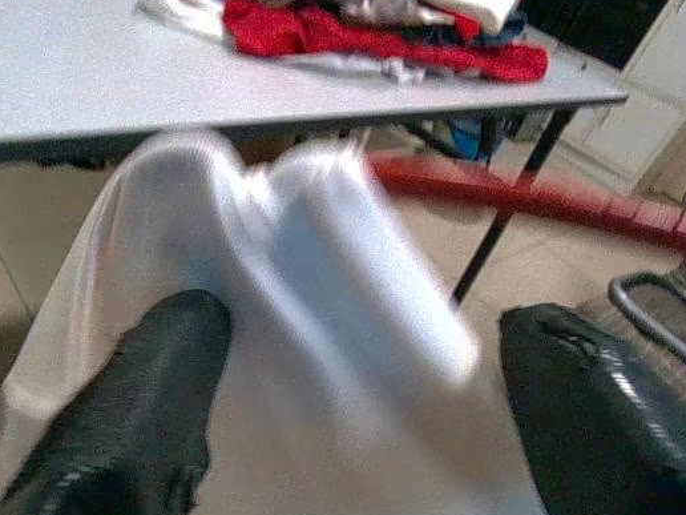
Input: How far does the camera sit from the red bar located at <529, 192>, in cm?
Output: 8.6 centimetres.
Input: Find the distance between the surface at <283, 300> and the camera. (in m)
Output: 0.097 metres.
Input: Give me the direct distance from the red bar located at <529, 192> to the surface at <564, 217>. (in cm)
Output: 0.7 centimetres.
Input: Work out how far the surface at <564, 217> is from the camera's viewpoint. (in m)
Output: 0.085 metres.
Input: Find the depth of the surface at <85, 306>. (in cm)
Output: 10.9 centimetres.
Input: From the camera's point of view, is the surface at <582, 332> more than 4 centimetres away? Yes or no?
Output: Yes.
